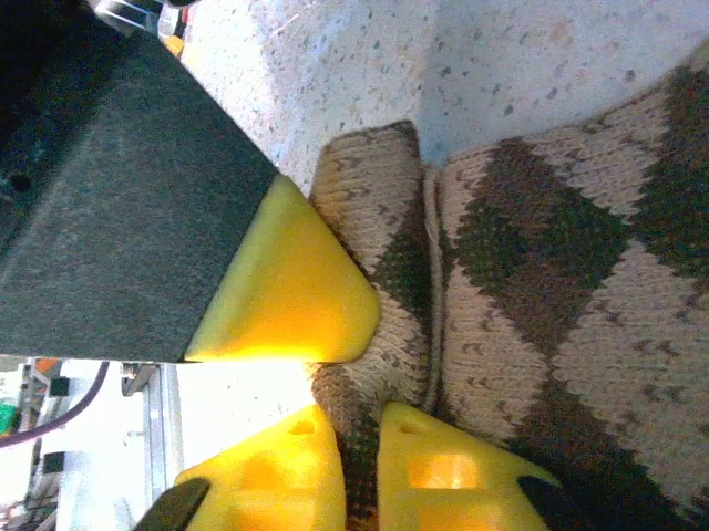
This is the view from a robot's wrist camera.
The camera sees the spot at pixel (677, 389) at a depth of 6.3 cm.
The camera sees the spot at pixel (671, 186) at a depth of 6.6 cm.
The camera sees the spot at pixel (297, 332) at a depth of 8.1 cm.
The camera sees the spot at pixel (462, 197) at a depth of 9.2 cm.
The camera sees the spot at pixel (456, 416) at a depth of 9.0 cm.
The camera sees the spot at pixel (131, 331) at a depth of 6.6 cm.
